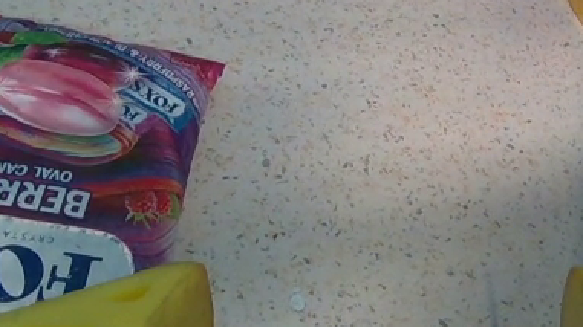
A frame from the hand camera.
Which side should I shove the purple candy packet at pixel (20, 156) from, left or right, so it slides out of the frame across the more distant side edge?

Left

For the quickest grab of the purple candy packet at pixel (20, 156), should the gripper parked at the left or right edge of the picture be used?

Left

